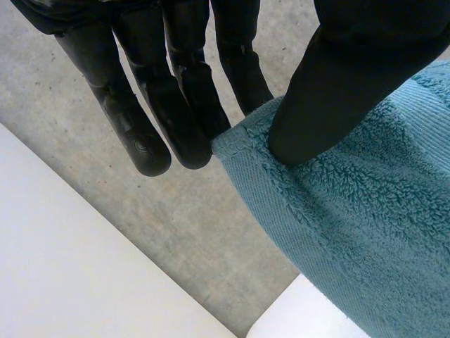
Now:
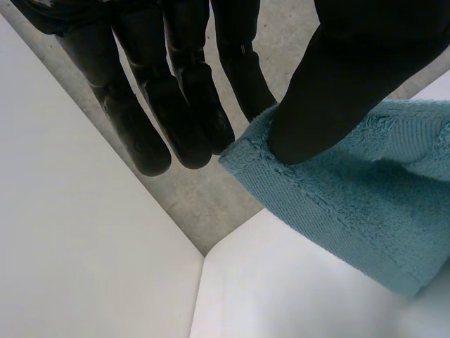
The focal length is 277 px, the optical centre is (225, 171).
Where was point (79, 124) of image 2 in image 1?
[120, 246]
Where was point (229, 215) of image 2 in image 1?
[258, 298]
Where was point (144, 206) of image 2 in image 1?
[185, 308]
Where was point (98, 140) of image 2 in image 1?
[137, 255]
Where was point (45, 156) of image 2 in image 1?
[107, 294]
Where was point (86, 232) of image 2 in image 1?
out of view
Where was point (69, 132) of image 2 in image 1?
[116, 258]
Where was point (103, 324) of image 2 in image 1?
out of view
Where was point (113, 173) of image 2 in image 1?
[155, 285]
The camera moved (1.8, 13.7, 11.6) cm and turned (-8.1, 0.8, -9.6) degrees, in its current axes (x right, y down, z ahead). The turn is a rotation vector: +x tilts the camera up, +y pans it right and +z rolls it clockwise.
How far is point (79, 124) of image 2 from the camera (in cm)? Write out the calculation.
In image 1: (120, 246)
Lens distortion: small
With the camera's turn undone = (120, 246) rotated by (8.1, -0.8, 9.6) degrees = (110, 187)
Shift in y = 187 - 124 = 63 px
Pixels from centre = 187 - 171 = 16 px
Depth = (focal length * move down - pixels from centre * move ahead) / shift = (277 * 13.7 - 16 * 11.6) / 63 = (3794.9 - 185.6) / 63 = 3609.3 / 63 = 57.3 cm
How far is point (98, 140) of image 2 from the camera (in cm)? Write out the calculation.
In image 1: (137, 255)
Lens distortion: small
With the camera's turn undone = (137, 255) rotated by (8.1, -0.8, 9.6) degrees = (126, 199)
Shift in y = 199 - 140 = 59 px
Pixels from centre = 199 - 171 = 28 px
Depth = (focal length * move down - pixels from centre * move ahead) / shift = (277 * 13.7 - 28 * 11.6) / 59 = (3794.9 - 324.8) / 59 = 3470.1 / 59 = 58.8 cm
